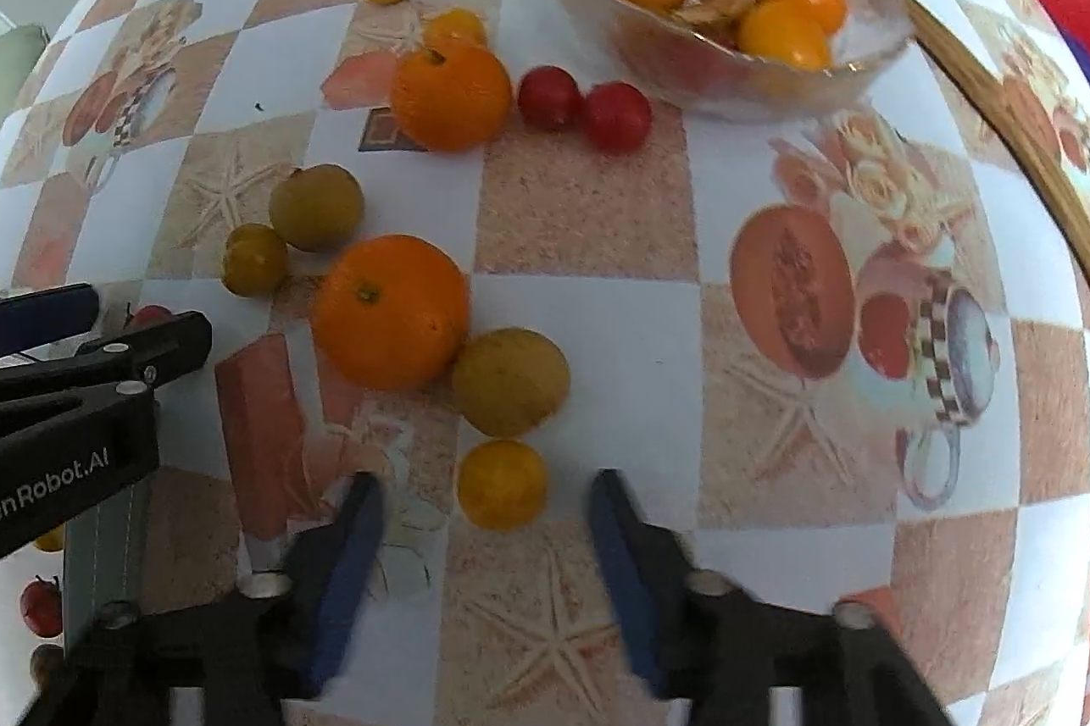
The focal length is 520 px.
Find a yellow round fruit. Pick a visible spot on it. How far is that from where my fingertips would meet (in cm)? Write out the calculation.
Where the fingertips would meet: pixel (488, 497), depth ~ 12.9 cm
Yellow round fruit: pixel (503, 477), depth ~ 11.5 cm
Ahead = object depth - fingertip depth = 11.5 - 12.9 = -1.4 cm
Right of the fingertips ~ 0.3 cm
Down from the fingertips ~ -0.9 cm
Total distance = sqrt(ahead**2 + right**2 + down**2) = sqrt((-1.4)**2 + 0.3**2 + (-0.9)**2) = 1.7 cm
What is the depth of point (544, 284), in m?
0.141
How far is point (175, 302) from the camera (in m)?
0.161
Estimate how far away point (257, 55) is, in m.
0.187
